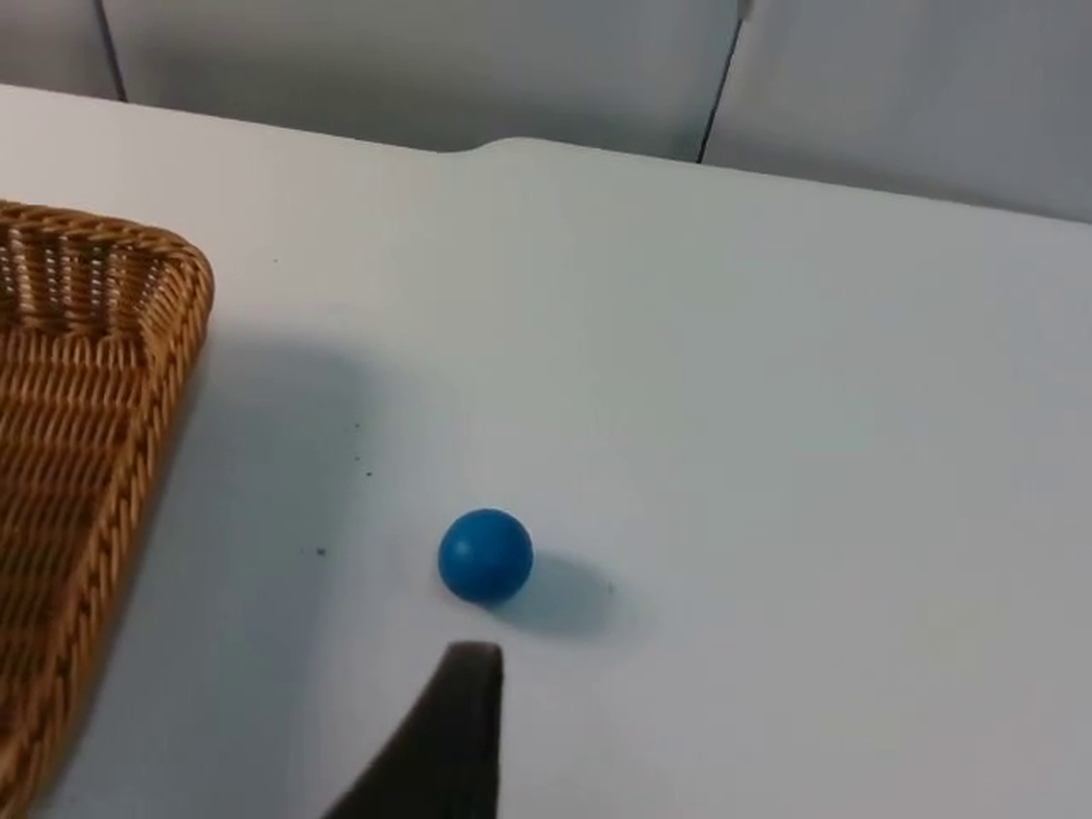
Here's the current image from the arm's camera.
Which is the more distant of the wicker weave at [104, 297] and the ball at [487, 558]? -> The wicker weave.
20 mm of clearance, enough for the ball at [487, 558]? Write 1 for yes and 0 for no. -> 0
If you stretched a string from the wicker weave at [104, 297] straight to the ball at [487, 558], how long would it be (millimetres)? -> 240 mm.
